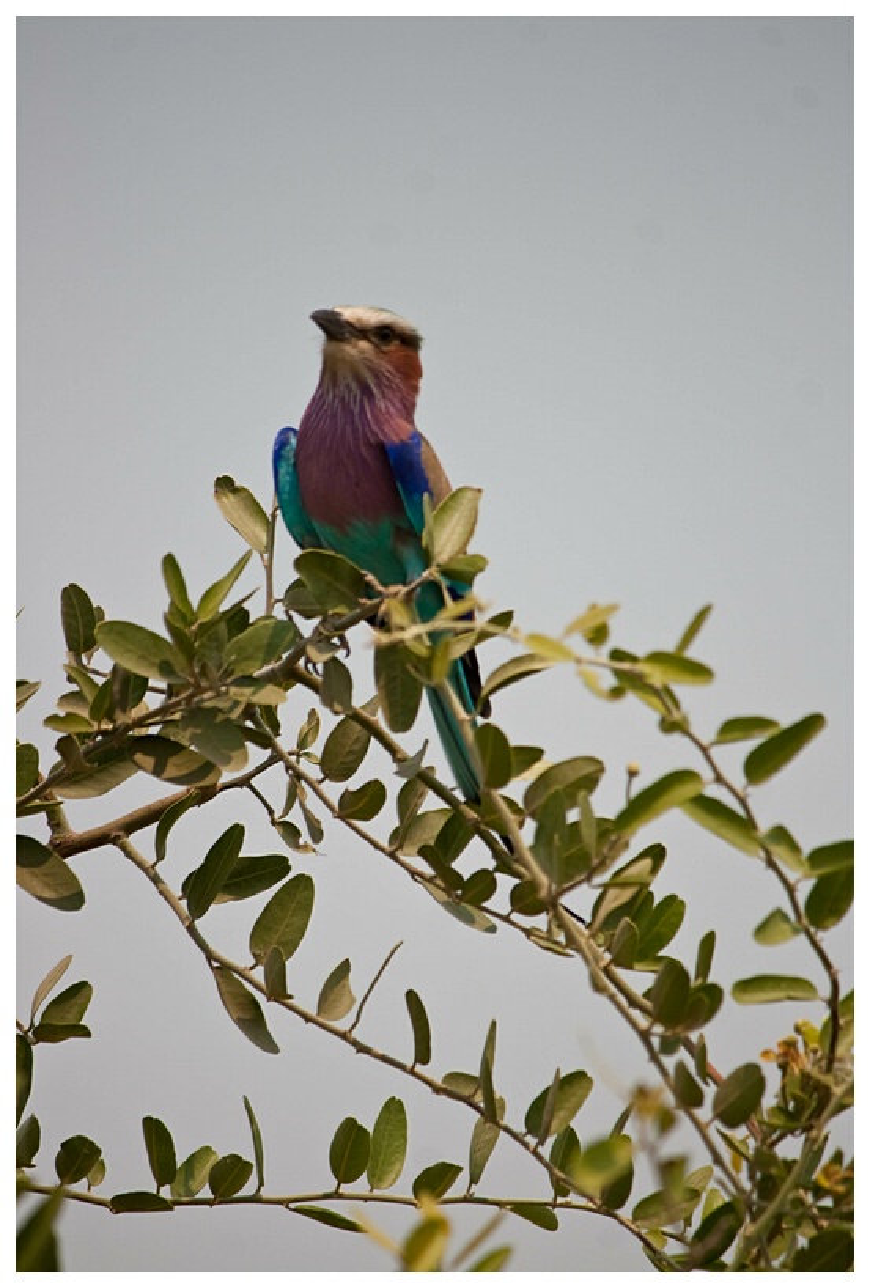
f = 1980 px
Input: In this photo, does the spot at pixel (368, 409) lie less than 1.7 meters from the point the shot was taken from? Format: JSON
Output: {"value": true}
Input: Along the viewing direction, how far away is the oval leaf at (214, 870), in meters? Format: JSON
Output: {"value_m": 0.907}
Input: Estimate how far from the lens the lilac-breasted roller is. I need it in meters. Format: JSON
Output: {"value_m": 1.168}
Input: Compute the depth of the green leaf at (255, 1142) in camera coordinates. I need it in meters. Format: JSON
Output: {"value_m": 0.879}
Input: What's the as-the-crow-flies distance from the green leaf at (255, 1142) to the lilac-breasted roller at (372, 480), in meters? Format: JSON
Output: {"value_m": 0.431}
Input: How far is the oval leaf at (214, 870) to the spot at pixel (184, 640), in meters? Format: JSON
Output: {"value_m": 0.121}
